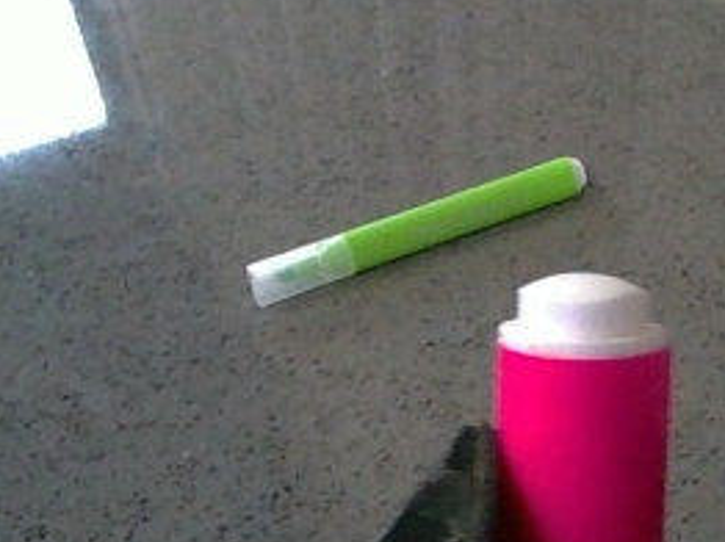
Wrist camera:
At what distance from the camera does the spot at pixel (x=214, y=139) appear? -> 49.3cm
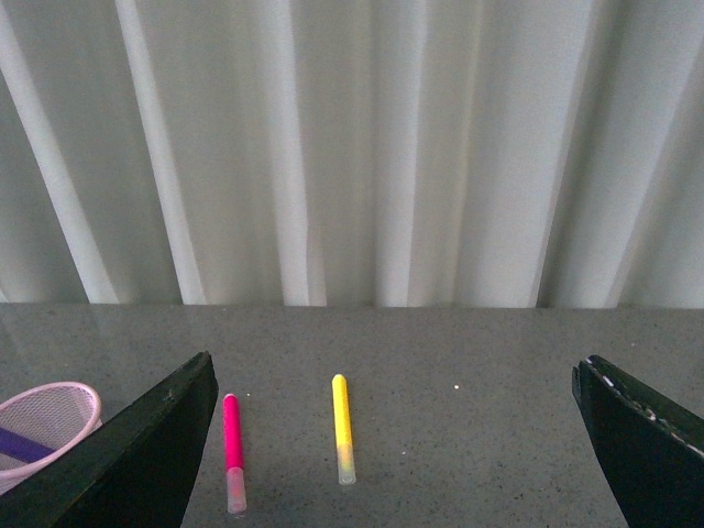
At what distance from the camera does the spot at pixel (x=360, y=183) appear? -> 60.5cm
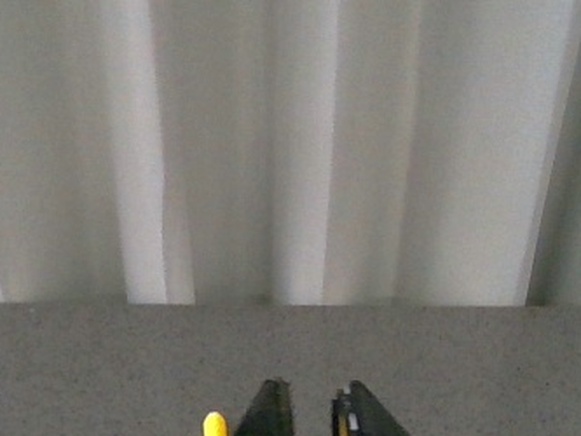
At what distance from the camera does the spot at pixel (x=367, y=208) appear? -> 64.3cm
